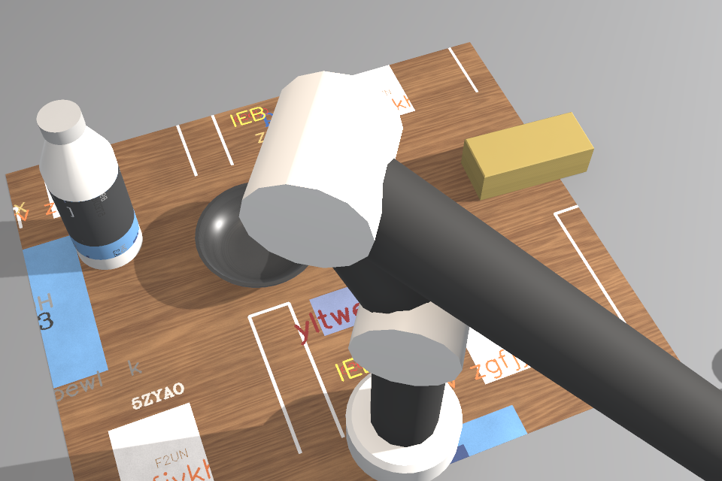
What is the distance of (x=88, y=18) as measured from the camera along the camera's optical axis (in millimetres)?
901

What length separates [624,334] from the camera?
46.4 cm

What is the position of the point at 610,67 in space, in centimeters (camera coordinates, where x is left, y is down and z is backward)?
(-23.8, -16.5, -86.6)

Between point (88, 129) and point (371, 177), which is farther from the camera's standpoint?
point (88, 129)

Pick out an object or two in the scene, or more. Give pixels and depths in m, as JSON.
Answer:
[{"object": "block", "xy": [526, 155], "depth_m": 0.761}]

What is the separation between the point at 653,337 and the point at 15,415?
48.4 centimetres

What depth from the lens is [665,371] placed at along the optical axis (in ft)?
1.55

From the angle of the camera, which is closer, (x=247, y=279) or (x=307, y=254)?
(x=307, y=254)

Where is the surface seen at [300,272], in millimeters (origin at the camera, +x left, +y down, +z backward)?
(47, 25, -705)

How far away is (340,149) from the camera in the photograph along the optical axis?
1.285 ft

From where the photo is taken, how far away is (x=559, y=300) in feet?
1.46

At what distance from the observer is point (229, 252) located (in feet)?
2.43

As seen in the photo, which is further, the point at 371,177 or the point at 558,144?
the point at 558,144

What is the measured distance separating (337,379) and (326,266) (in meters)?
0.27

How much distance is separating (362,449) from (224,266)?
19.8 cm

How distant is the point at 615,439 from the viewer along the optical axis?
0.66 metres

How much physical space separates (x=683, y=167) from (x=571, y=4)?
0.724ft

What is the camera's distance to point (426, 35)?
889 mm
